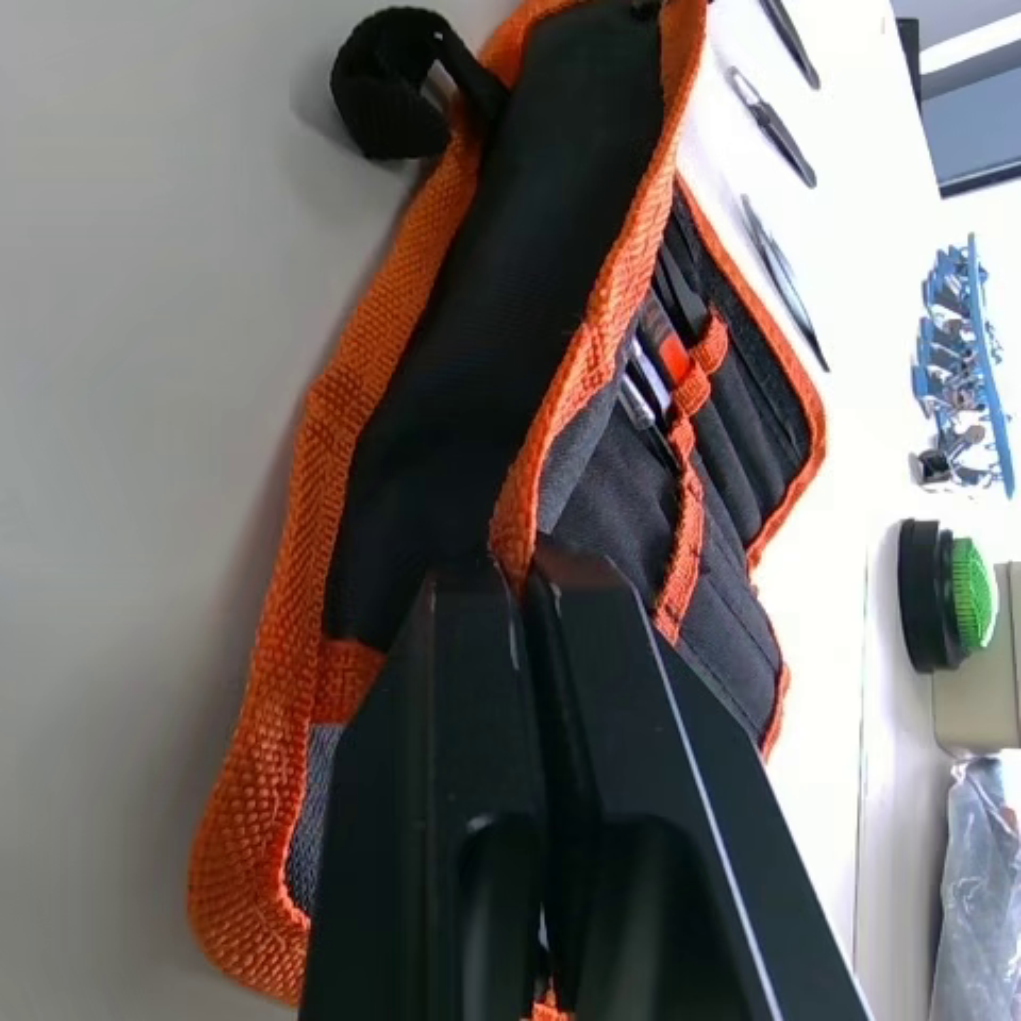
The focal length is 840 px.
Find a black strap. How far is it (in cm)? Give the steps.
Location: (386, 62)
Edge pixels: (354, 139), (463, 41)
Span in the image = √((463 - 354)² + (139 - 41)²) = 147 px
Actual span ≈ 2.4 cm
Depth = focal length × actual span / span in the image = 840 × 2.4 / 147 = 13.7 cm
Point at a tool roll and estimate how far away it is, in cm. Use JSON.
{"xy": [630, 292], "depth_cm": 12.2}
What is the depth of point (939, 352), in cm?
52.6
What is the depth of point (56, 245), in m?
0.10
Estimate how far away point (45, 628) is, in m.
0.09
